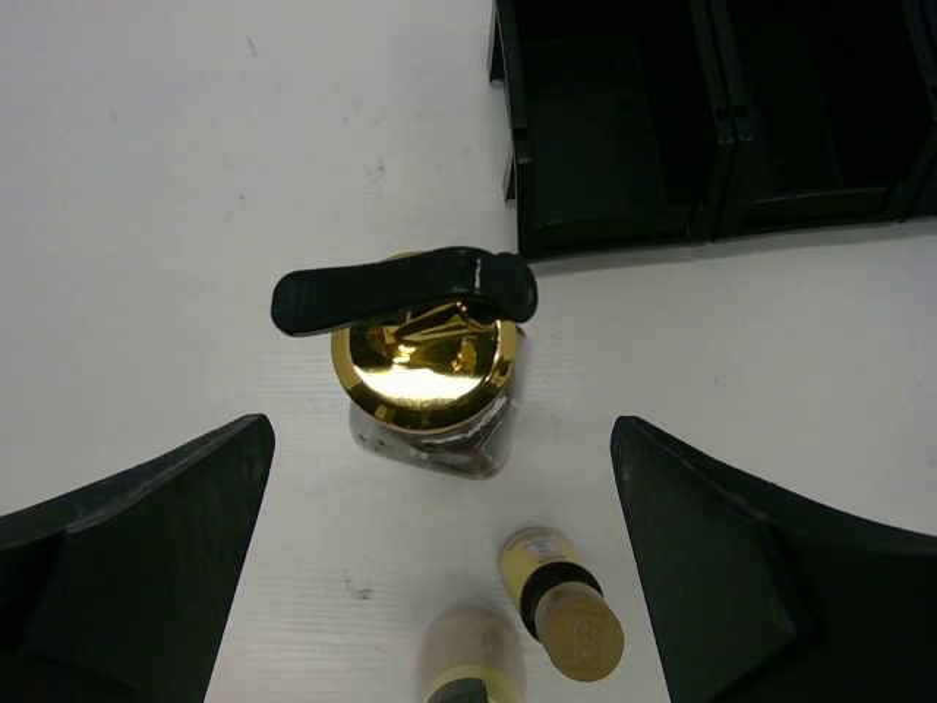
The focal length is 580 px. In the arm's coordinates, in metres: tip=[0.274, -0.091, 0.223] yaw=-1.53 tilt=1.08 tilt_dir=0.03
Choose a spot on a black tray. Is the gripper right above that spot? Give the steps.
Black tray: at (620, 110)
Where the gripper would land: (442, 425)
Offset right in the image ≈ 0.118 m
Offset up in the image ≈ 0.235 m
Image right, in the arm's axes = (cos(yaw), sin(yaw)) = (cos(-1.53), sin(-1.53)) = (0.041, -0.999)
Image up, in the arm's axes = (-sin(yaw), cos(yaw)) = (0.999, 0.041)
Move = offset right * image right + offset up * image up = 0.118 * (0.041, -0.999) + 0.235 * (0.999, 0.041) = (0.240, -0.108) m
Goal = tip + move = (0.274, -0.091) + (0.240, -0.108) = (0.514, -0.199) m
Distance to move = sqrt(0.240^2 + (-0.108)^2) = 0.263 m
Lined up (within 0.02 m)? 0.263 >= 0.02, so no
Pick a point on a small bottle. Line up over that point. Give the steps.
Small bottle: at (558, 599)
Where the gripper would land: (442, 425)
Offset right in the image ≈ 0.043 m
Offset up in the image ≈ -0.057 m
Image right, in the arm's axes = (cos(yaw), sin(yaw)) = (cos(-1.53), sin(-1.53)) = (0.041, -0.999)
Image up, in the arm's axes = (-sin(yaw), cos(yaw)) = (0.999, 0.041)
Move = offset right * image right + offset up * image up = 0.043 * (0.041, -0.999) + (-0.057) * (0.999, 0.041) = (-0.055, -0.045) m
Goal = tip + move = (0.274, -0.091) + (-0.055, -0.045) = (0.219, -0.136) m
Distance to move = sqrt((-0.055)^2 + (-0.045)^2) = 0.071 m
Already lined up (within 0.02 m)? 0.071 >= 0.02, so no
